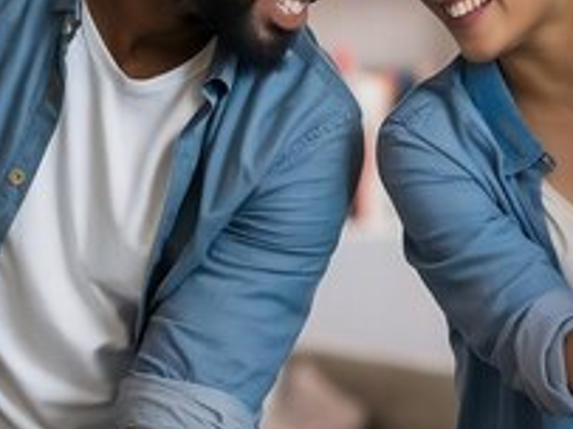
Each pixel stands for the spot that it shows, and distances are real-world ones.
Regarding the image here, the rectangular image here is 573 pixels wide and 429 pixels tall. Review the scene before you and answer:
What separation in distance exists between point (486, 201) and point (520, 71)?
0.45 ft

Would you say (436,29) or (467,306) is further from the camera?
(436,29)

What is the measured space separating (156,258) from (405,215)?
0.81ft

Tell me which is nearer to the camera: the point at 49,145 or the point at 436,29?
the point at 49,145

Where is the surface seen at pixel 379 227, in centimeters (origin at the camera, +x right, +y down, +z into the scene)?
(22, 3, 622)

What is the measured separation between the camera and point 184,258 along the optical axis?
7.43 ft

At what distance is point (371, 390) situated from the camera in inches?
195

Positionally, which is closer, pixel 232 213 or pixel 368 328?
pixel 232 213

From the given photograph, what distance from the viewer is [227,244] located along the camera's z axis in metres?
2.29

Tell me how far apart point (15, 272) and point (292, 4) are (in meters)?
0.35

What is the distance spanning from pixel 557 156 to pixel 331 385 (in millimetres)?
2819

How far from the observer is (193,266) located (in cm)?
228

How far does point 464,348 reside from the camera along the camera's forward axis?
7.27 feet

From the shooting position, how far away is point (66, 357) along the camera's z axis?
2.30m

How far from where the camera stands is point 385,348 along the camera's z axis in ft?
17.9

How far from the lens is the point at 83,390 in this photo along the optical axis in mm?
2307

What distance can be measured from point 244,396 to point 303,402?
263 cm

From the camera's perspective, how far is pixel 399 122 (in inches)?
85.5

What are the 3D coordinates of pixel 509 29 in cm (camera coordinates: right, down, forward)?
(18, -15, 211)

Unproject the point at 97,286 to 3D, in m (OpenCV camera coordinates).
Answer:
(-0.16, 0.06, 2.30)

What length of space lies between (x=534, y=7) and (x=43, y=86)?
17.6 inches
